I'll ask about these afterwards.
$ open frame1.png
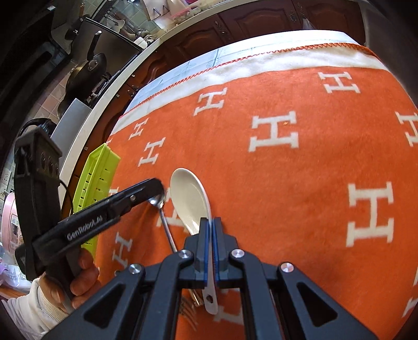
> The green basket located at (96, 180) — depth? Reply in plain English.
The distance from the camera to the green basket located at (96, 180) is 238 mm.
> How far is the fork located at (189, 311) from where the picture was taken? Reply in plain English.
From where the picture was taken, the fork located at (189, 311) is about 106 mm away.
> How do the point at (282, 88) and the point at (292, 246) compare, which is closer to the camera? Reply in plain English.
Between the point at (282, 88) and the point at (292, 246), the lens is nearest to the point at (292, 246).
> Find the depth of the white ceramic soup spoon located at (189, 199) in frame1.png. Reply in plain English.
Relative to the camera, the white ceramic soup spoon located at (189, 199) in frame1.png sits at a depth of 137 mm.
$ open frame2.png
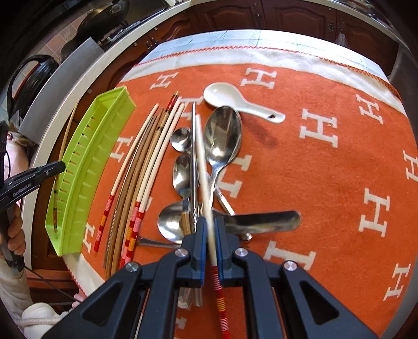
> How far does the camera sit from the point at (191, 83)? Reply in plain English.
Relative to the camera, the point at (191, 83) sits at a depth of 220 mm.
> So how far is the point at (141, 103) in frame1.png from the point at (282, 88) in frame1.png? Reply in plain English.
The straight-line distance between the point at (141, 103) in frame1.png and the point at (282, 88) in frame1.png is 359 mm.
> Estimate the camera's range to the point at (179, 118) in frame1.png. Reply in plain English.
The camera is separated from the point at (179, 118) in frame1.png by 227 mm.
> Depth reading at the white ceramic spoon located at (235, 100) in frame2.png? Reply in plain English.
The white ceramic spoon located at (235, 100) in frame2.png sits 171 mm from the camera.
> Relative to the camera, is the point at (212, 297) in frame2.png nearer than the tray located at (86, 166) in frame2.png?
Yes
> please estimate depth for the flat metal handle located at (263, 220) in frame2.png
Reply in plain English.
The camera is separated from the flat metal handle located at (263, 220) in frame2.png by 95 mm.
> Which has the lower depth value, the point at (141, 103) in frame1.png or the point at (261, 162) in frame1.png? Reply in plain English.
In the comparison between the point at (141, 103) in frame1.png and the point at (261, 162) in frame1.png, the closer to the camera is the point at (261, 162) in frame1.png.
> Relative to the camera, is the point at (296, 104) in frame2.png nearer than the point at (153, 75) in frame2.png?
Yes
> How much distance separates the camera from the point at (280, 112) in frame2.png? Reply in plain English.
The image puts the point at (280, 112) in frame2.png at a depth of 158 mm.
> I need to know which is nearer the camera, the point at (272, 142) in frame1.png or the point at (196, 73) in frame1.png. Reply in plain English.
When the point at (272, 142) in frame1.png and the point at (196, 73) in frame1.png are compared by distance to the camera, the closer is the point at (272, 142) in frame1.png.
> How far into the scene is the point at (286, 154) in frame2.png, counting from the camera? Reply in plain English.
From the lens, the point at (286, 154) in frame2.png is about 142 mm away.
